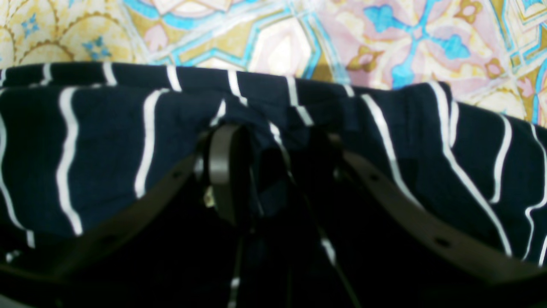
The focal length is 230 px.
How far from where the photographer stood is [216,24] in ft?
0.34

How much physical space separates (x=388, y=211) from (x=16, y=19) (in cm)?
15.8

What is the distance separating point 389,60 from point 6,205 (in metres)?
0.18

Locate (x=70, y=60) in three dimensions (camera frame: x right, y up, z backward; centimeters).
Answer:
(-8.5, 3.9, -9.7)

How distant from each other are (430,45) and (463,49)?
0.02 meters

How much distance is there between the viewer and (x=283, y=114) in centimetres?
10.1

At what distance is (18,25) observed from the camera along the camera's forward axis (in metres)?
0.09

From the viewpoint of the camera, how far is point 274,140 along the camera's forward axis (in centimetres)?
9.9

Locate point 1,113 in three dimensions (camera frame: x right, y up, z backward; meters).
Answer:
(-0.108, 0.016, -0.091)

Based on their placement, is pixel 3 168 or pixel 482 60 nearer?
pixel 3 168

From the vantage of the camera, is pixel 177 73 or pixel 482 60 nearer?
pixel 177 73

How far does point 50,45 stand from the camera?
0.10 meters

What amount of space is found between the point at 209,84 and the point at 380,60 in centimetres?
8.2

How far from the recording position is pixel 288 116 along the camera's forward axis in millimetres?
101

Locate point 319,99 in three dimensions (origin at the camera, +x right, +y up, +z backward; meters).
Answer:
(0.020, 0.024, -0.102)

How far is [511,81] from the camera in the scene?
12.3 centimetres

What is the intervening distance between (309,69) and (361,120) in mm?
34

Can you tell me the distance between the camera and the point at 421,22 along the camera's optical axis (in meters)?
0.11

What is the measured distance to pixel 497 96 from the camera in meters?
0.12

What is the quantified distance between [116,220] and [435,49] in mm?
151
